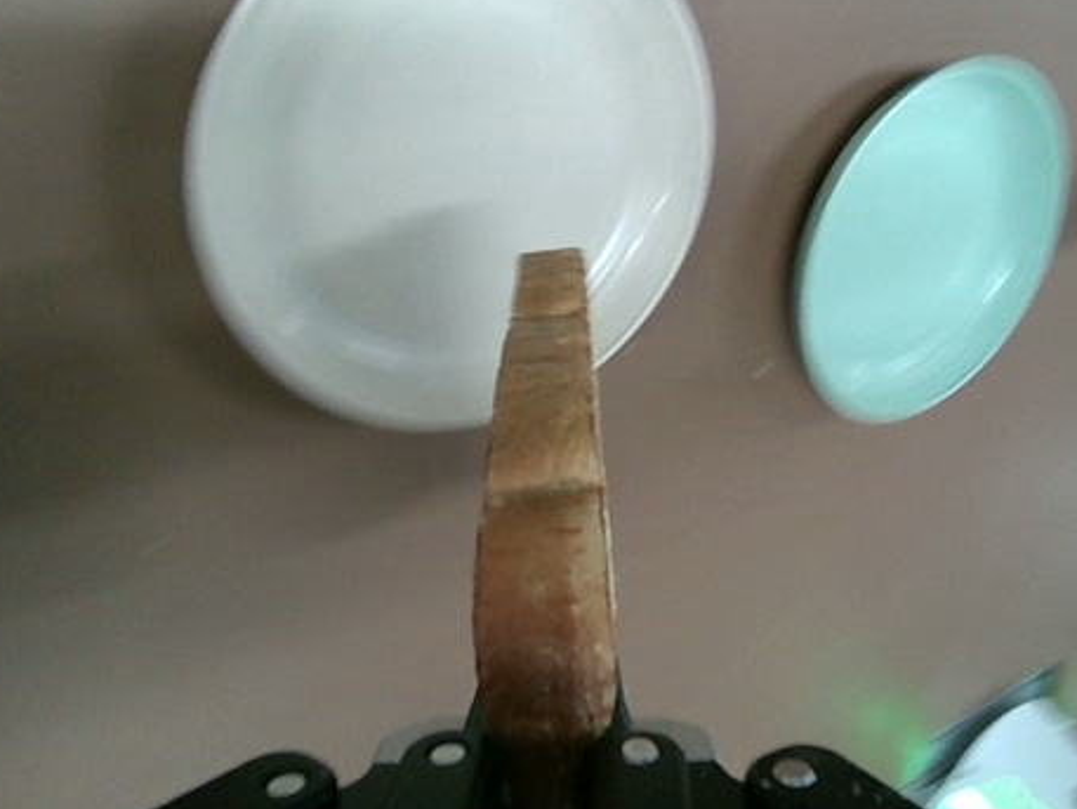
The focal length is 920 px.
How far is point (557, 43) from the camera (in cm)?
34.7
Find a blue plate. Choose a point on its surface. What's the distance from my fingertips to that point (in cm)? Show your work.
Where the fingertips would meet: pixel (556, 680), depth ≈ 16.4 cm
Blue plate: pixel (932, 229), depth ≈ 51.6 cm
Ahead = object depth - fingertip depth = 51.6 - 16.4 = 35.2 cm
Right of the fingertips ≈ 19.1 cm
Down from the fingertips ≈ -12.2 cm
Total distance = √(ahead² + right² + down²) = √(35.2² + 19.1² + (-12.2)²) = 41.9 cm
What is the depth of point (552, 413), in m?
0.149
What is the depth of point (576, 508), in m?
0.126
